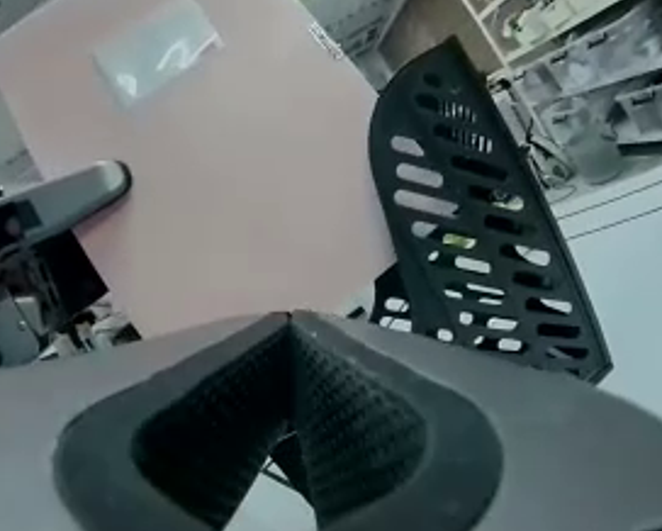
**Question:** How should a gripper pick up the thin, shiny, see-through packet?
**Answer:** Pinch it gently by an edge and lift slowly so that it doesn't slip or tear.

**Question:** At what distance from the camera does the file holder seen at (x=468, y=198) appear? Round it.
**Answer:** 25 centimetres.

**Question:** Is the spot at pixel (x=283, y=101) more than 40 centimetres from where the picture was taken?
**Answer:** No.

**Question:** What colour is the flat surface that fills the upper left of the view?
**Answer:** Pale pink

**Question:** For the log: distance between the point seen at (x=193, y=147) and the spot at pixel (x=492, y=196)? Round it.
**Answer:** 21 centimetres.

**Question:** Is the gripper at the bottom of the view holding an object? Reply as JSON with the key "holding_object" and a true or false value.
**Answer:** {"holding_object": false}

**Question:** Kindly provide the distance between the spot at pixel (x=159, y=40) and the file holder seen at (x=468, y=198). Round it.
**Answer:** 25 centimetres.

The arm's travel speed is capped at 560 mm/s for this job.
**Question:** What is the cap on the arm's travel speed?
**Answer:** 560 mm/s

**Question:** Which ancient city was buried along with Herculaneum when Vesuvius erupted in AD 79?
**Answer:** Pompeii

